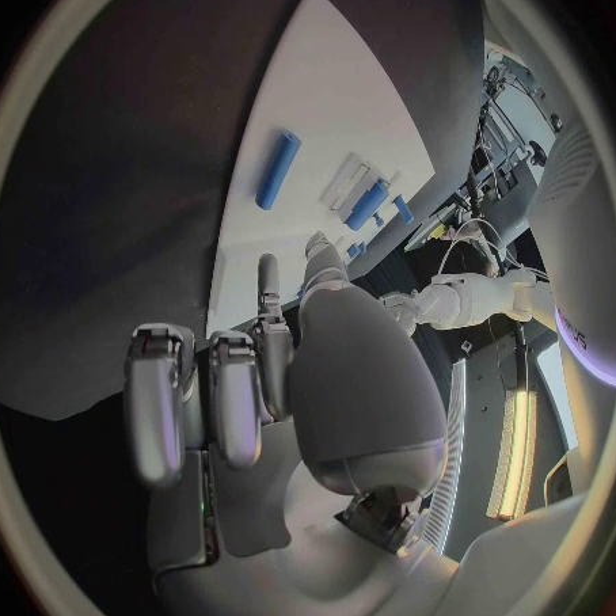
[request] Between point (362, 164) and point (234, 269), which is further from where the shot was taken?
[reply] point (234, 269)
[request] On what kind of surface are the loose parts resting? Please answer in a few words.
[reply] A flat white surface
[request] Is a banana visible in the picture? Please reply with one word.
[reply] No
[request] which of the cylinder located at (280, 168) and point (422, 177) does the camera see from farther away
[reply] point (422, 177)
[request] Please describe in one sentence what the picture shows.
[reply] A fisheye view shows a grey robotic hand reaching toward several blue parts on a white surface, with another robotic hand and assorted equipment visible to the right.
